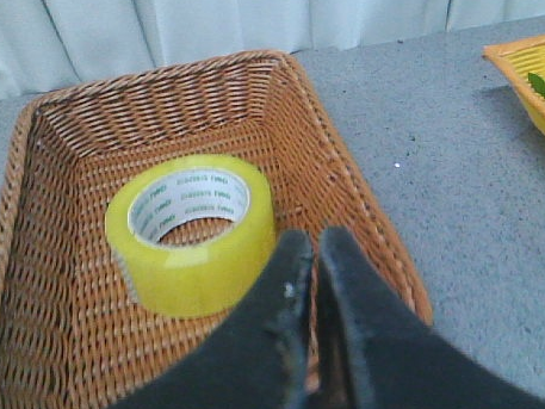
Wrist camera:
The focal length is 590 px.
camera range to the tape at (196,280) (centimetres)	35.6
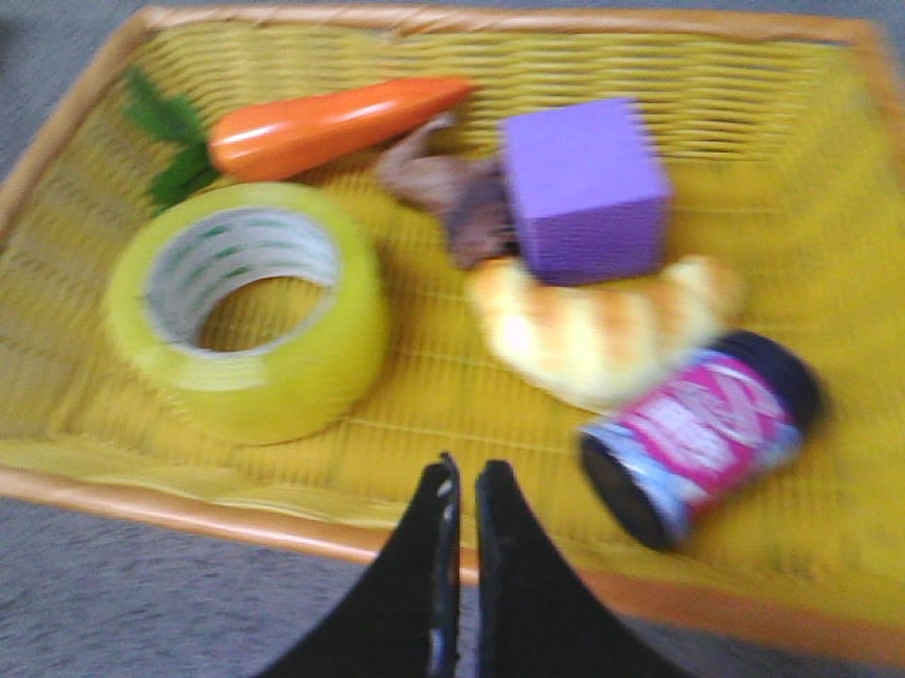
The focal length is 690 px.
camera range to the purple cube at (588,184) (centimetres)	29.6
